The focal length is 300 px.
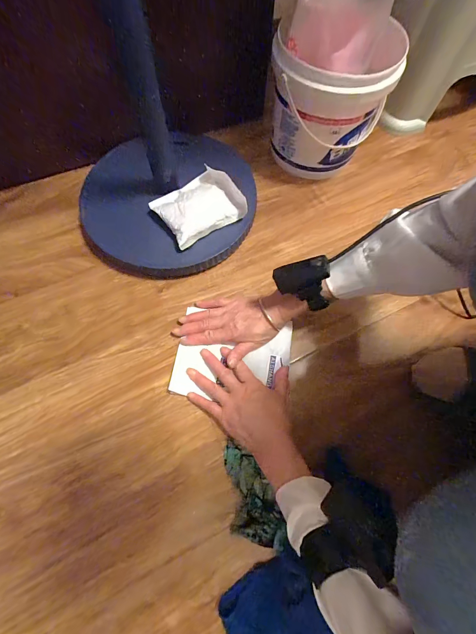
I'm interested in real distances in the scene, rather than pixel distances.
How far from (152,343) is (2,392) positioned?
0.22m

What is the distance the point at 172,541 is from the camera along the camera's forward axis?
0.38 metres

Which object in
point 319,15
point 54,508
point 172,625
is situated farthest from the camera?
point 319,15

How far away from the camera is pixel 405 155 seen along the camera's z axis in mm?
618

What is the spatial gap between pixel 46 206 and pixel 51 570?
56.0 centimetres

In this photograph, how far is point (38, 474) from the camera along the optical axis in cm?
40.1

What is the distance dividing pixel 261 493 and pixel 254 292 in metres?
0.29

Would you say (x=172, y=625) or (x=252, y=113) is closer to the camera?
(x=172, y=625)

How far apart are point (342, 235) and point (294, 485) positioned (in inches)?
16.28

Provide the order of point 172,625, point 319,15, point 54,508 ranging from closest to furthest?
point 172,625
point 54,508
point 319,15

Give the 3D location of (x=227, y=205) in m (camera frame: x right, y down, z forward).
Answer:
(-0.018, -0.186, 0.495)

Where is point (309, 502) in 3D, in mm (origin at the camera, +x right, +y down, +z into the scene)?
(72, 187, 298)

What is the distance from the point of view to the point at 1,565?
371 mm

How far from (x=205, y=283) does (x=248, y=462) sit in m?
0.28

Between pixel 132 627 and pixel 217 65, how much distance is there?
78.9cm

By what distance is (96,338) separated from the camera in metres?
0.46

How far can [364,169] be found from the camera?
23.49 inches

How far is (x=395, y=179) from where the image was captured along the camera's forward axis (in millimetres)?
588

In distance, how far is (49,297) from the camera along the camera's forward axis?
0.48 m

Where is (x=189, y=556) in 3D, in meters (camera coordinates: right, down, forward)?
(-0.061, 0.302, 0.373)

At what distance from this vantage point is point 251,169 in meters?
0.57

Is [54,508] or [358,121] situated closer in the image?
[54,508]
